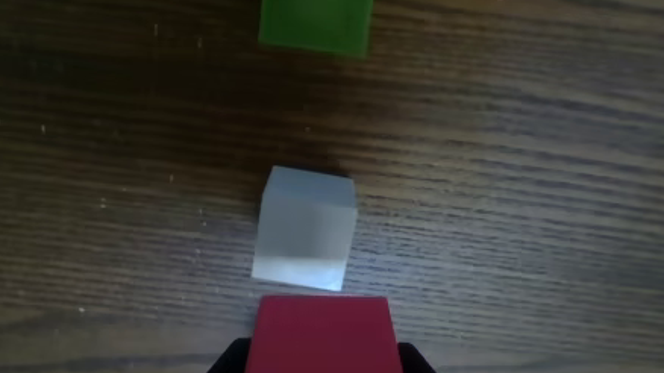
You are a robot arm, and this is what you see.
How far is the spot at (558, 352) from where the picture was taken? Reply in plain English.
I'd estimate 177 mm.
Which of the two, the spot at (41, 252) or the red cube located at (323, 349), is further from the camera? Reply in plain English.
I think the spot at (41, 252).
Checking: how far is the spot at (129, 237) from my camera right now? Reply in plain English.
I'd say 160 mm.
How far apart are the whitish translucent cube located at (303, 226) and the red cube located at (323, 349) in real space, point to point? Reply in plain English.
That's roughly 59 mm.
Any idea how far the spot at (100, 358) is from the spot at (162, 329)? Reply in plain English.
I'd say 27 mm.
